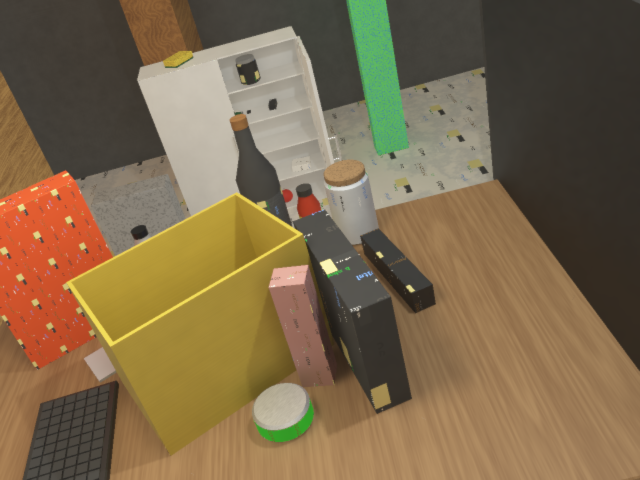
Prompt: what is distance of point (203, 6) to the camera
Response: Looks like 3355 millimeters.

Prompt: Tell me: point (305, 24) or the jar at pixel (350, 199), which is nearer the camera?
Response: The jar at pixel (350, 199) is nearer the lens.

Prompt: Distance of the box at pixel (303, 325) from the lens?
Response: The box at pixel (303, 325) sits about 905 millimeters away.

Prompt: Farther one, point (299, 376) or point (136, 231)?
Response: Point (136, 231) is the farther one.

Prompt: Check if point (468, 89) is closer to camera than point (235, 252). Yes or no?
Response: No.

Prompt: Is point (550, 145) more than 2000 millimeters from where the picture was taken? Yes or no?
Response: No.

